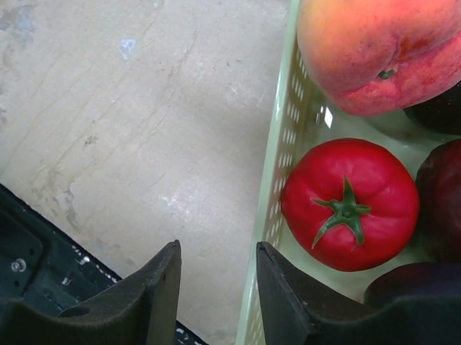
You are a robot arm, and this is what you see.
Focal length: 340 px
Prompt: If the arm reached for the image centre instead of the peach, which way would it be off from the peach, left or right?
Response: left

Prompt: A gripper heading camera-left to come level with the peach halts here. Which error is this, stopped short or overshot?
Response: overshot

